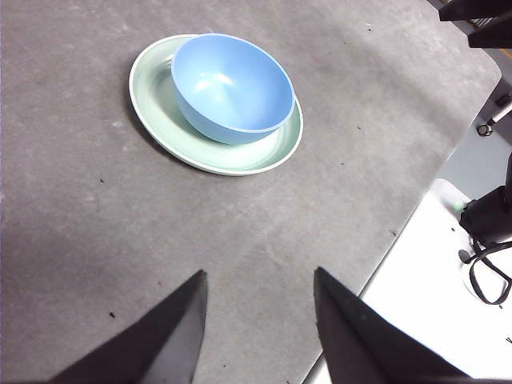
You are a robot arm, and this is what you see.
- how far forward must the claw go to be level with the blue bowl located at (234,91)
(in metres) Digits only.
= 0.357
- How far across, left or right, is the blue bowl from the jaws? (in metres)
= left by 0.035
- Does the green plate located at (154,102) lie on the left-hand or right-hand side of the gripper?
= left
